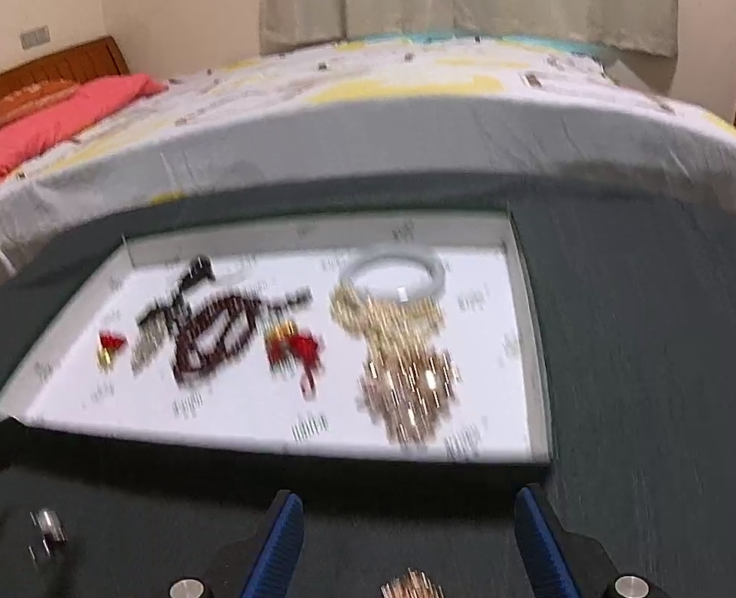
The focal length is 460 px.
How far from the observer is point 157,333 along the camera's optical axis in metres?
0.294

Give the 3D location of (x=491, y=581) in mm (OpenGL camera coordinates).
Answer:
(44, -101, -140)

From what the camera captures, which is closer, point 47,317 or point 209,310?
point 209,310

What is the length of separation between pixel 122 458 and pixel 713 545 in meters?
0.268

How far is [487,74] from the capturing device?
2.177 ft

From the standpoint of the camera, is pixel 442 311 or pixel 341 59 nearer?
pixel 442 311

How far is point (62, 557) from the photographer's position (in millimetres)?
162

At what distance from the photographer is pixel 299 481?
0.173 meters

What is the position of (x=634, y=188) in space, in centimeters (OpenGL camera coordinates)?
(29.7, 14.0, -45.6)

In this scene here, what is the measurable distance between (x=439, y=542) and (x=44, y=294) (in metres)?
0.454

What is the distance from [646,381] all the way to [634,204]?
28.2cm

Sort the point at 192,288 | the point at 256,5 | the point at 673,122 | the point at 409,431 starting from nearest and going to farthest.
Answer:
the point at 409,431
the point at 192,288
the point at 673,122
the point at 256,5

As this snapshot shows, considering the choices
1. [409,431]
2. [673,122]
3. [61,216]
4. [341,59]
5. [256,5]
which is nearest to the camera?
[409,431]

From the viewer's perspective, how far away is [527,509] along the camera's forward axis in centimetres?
9.4

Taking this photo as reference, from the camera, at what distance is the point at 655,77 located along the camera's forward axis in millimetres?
1479

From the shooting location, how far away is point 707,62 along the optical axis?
1361 millimetres

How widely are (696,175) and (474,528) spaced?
19.65 inches

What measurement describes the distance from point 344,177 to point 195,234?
214mm

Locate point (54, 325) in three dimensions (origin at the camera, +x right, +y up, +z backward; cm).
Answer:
(-23.4, -0.8, -28.7)

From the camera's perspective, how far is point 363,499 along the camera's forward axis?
0.569 feet

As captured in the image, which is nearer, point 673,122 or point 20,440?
point 20,440

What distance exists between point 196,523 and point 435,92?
493mm

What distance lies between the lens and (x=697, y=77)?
1416mm
